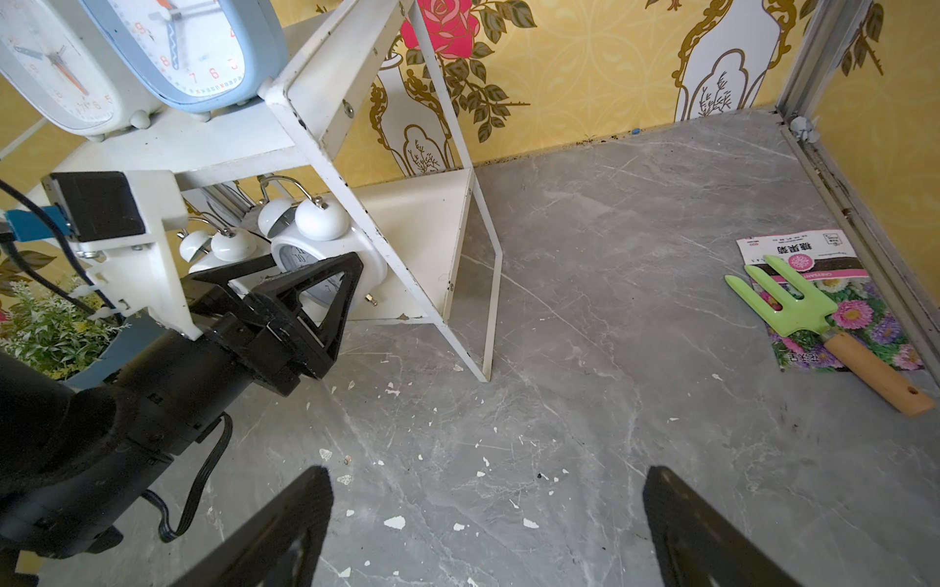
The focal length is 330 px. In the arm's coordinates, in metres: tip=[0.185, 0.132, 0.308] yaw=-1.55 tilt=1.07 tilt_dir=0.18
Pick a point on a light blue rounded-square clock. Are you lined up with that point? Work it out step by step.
Light blue rounded-square clock: at (200, 50)
Going straight down, the gripper lands at: (563, 519)
Offset right in the picture ≈ -0.161 m
Offset up in the picture ≈ 0.212 m
Picture right, in the arm's axes = (cos(yaw), sin(yaw)) = (cos(-1.55), sin(-1.55)) = (0.021, -1.000)
Picture up, in the arm's axes = (-sin(yaw), cos(yaw)) = (1.000, 0.021)
Move = offset right · picture right + offset up · picture up = -0.161 · (0.021, -1.000) + 0.212 · (1.000, 0.021) = (0.209, 0.165) m
Goal = tip + move = (0.185, 0.132) + (0.209, 0.165) = (0.394, 0.297) m
Distance to move = √(0.209² + 0.165²) = 0.266 m
Lined up (within 0.02 m)? 0.266 ≥ 0.02, so no
